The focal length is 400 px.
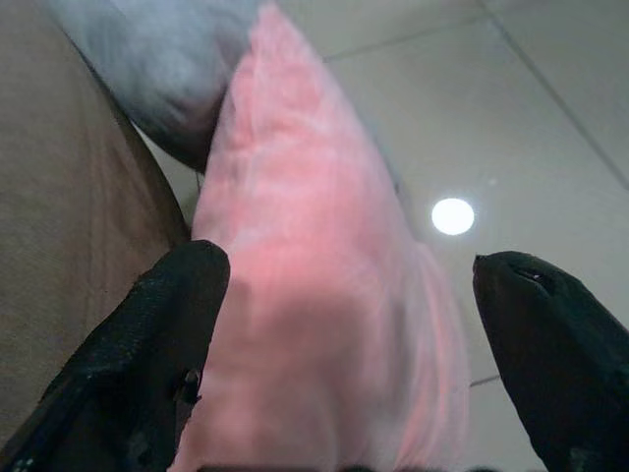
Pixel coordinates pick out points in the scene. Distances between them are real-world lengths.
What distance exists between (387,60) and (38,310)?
2.164ft

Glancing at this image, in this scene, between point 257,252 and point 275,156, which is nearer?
point 257,252

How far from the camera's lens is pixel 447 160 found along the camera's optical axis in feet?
1.874

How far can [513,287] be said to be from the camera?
8.6 centimetres

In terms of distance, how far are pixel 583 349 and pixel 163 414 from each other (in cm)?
7.2

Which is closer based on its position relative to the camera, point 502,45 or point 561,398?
point 561,398

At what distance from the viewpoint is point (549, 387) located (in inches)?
2.86

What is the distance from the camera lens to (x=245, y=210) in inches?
7.73

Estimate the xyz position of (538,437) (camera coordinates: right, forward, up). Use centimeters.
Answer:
(4.2, 7.7, -3.9)

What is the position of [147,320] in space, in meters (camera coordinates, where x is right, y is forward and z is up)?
(-0.029, 0.067, -0.014)

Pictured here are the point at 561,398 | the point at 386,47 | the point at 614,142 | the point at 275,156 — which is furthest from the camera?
the point at 386,47

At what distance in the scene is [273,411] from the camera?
0.139 m

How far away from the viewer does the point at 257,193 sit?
0.199m

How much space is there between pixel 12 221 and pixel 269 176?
0.359 ft

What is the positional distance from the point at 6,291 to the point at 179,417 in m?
0.110

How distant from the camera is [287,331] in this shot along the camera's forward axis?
0.150 meters

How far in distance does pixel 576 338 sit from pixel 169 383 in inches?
2.77

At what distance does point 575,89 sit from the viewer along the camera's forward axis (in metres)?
0.608

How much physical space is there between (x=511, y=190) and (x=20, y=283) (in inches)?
21.53

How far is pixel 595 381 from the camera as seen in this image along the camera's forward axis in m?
0.062

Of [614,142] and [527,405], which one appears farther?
[614,142]

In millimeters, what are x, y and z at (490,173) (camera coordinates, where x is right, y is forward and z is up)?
(240, 556, 88)

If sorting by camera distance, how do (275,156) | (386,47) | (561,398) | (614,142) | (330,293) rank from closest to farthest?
(561,398) < (330,293) < (275,156) < (614,142) < (386,47)
